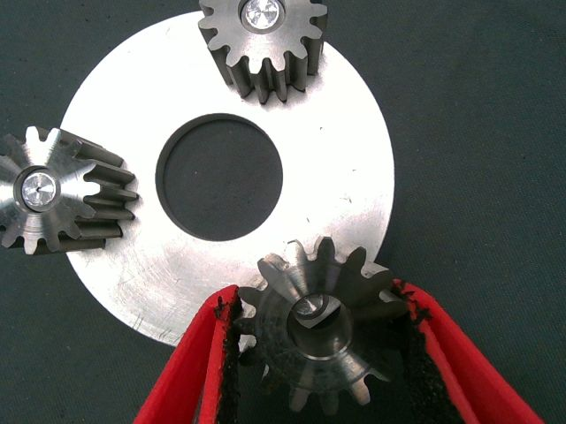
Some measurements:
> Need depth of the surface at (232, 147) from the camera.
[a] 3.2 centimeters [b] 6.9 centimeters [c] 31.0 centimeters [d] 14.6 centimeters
[d]
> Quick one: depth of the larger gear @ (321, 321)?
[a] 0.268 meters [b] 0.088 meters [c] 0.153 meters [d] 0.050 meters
[b]
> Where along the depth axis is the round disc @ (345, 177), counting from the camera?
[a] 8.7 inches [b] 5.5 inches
[b]
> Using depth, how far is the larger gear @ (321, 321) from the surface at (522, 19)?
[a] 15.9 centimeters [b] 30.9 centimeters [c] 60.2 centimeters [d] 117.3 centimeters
[a]
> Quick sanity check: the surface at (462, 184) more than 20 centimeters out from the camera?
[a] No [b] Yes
[a]
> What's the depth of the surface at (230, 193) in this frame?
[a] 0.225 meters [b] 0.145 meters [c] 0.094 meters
[b]
